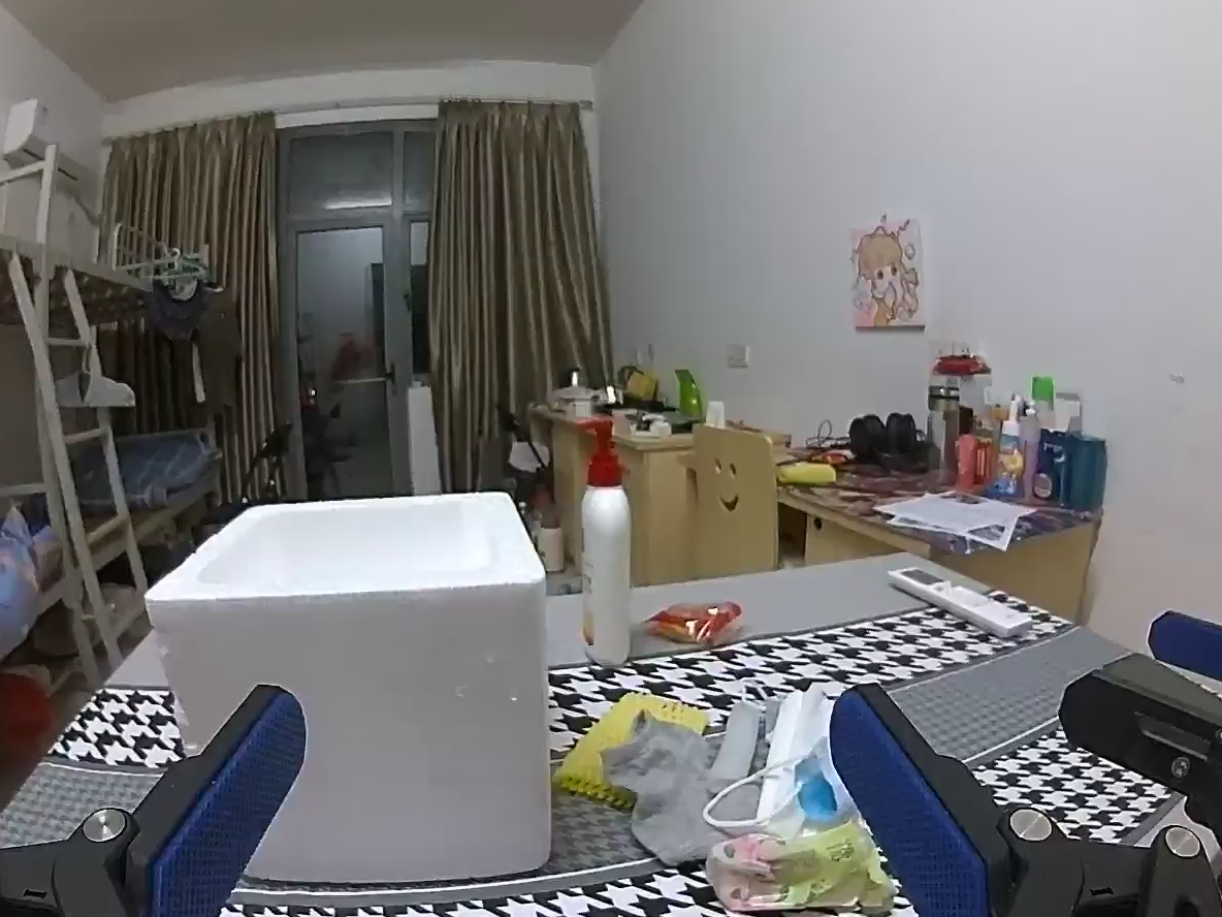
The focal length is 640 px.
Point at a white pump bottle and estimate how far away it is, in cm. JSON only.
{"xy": [605, 555], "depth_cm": 49.2}
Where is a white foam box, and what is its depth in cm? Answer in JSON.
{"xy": [365, 673], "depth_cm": 24.2}
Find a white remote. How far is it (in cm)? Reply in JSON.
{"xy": [964, 598], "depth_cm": 55.3}
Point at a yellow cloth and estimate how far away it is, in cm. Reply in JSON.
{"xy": [590, 755], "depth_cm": 36.6}
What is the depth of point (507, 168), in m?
3.658
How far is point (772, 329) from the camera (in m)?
2.184
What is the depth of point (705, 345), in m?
2.711
